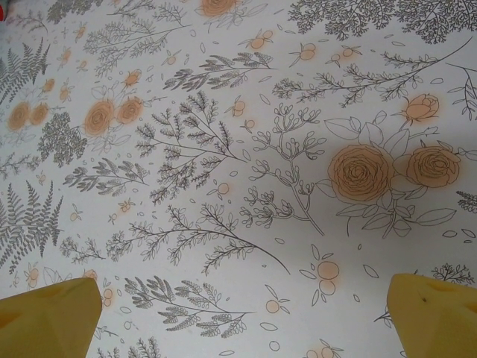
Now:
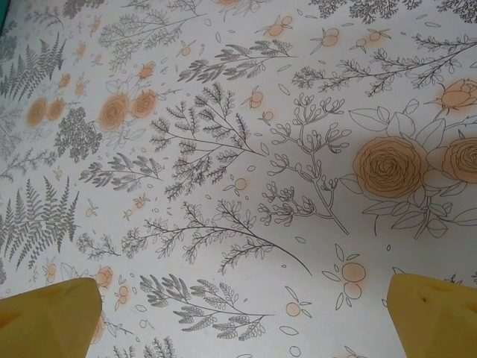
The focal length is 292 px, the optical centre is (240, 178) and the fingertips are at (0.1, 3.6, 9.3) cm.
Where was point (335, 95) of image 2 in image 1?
[311, 106]
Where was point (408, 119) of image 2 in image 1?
[377, 129]
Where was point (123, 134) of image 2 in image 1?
[108, 140]
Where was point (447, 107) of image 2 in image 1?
[411, 119]
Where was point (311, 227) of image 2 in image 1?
[290, 228]
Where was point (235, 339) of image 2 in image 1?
[217, 337]
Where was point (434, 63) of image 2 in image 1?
[399, 78]
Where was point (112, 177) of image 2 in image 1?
[97, 182]
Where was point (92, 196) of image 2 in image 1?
[77, 200]
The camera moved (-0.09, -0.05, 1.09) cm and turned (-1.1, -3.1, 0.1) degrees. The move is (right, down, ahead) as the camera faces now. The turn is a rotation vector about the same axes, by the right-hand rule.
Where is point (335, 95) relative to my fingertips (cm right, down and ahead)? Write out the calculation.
Match in image 1: (311, 106)
Lens distortion: small
With the camera's turn undone = (311, 106) rotated by (1.1, 3.1, -0.1) degrees = (328, 99)
Shift in x = 328 - 335 = -7 px, too small to triangulate
Estimated depth ≈ 19.8 cm
Right of the camera = (x - centre x) × depth / focal length = (335 - 240) × 19.8 / 292 = 6.4 cm
Down from the camera = (y - centre y) × depth / focal length = (95 - 178) × 19.8 / 292 = -5.6 cm
From the fingertips = (right, down, depth) - fingertips = (6.4, -5.6, 19.8) - (0.1, 3.6, 9.3) = (6.3, -9.2, 10.5) cm
Between the fingers? no
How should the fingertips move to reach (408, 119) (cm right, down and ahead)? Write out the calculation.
Match in image 1: (377, 129)
Lens distortion: small
With the camera's turn undone = (377, 129) rotated by (1.1, 3.1, -0.1) degrees = (397, 122)
Shift in x = 397 - 408 = -11 px
Pixels from centre = 397 - 240 = 157 px
Depth = (focal length × move right - pixels from centre × move ahead) / shift = (292 × (-0.09) - 157 × 1.09) / (-11) = (-26.28 - 171.13) / (-11) = -197.41 / (-11) = 17.9 cm
Right of the camera = (x - centre x) × depth / focal length = (408 - 240) × 17.9 / 292 = 10.3 cm
Down from the camera = (y - centre y) × depth / focal length = (119 - 178) × 17.9 / 292 = -3.6 cm
From the fingertips = (right, down, depth) - fingertips = (10.3, -3.6, 17.9) - (0.1, 3.6, 9.3) = (10.2, -7.2, 8.6) cm
Between the fingers? no
